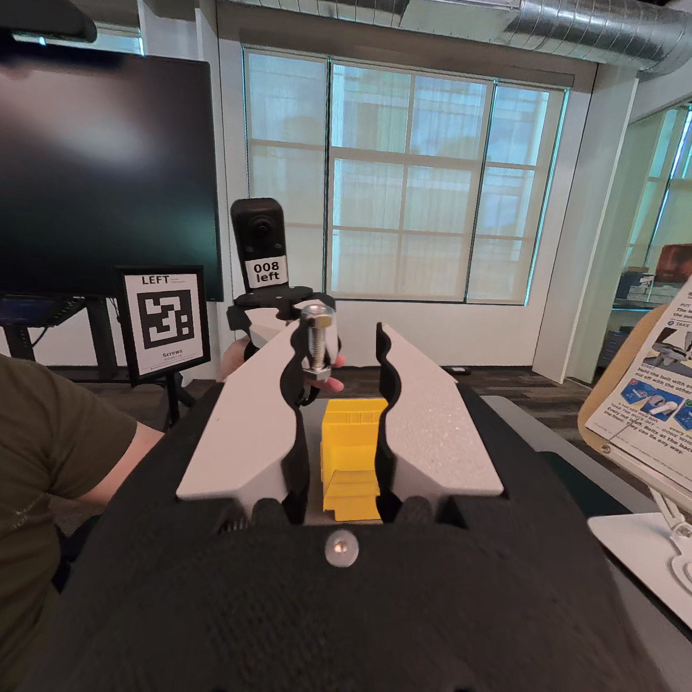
| more distant of pixel <484, 18> / pixel <95, 292> | Pixel <484, 18>. |
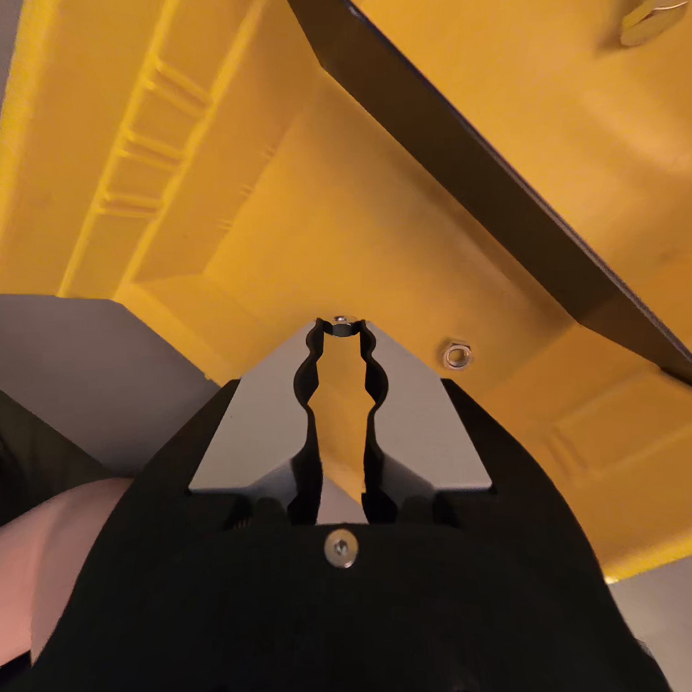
| more distant of pixel <180, 201> / pixel <511, 216> | Pixel <180, 201>. |
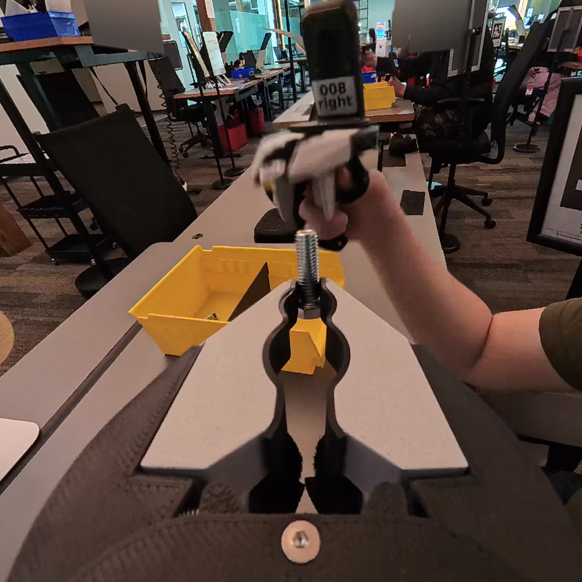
| more distant of pixel <482, 160> / pixel <270, 420> | Pixel <482, 160>. |
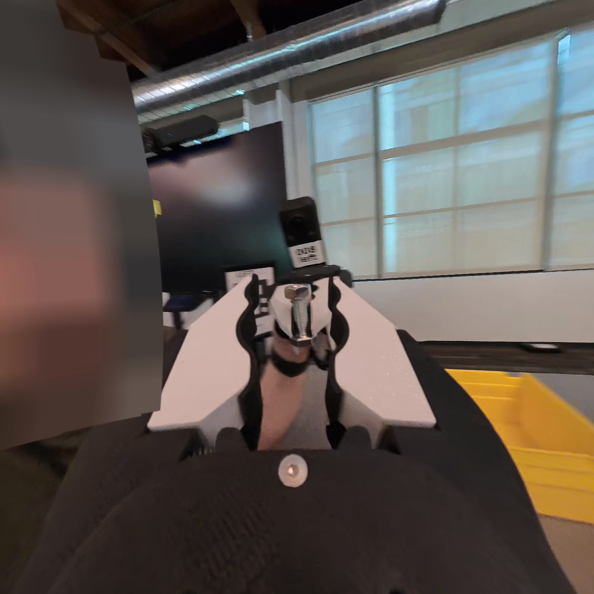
| more distant of pixel <295, 74> / pixel <419, 266> | Pixel <419, 266>. |
